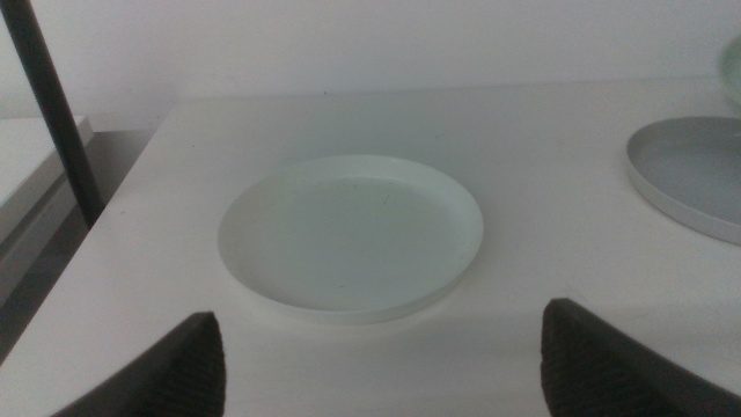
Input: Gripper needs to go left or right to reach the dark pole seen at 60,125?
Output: left
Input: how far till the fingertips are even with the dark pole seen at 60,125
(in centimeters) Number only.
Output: 28.1
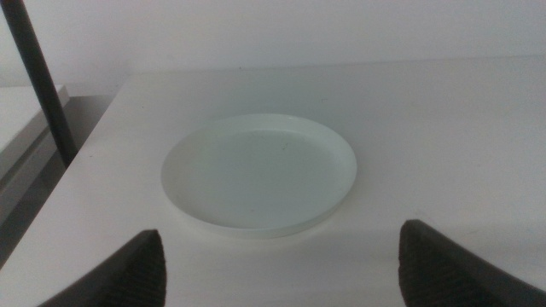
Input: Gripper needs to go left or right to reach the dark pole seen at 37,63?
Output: left
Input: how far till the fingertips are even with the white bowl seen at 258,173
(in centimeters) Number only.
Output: 25.6
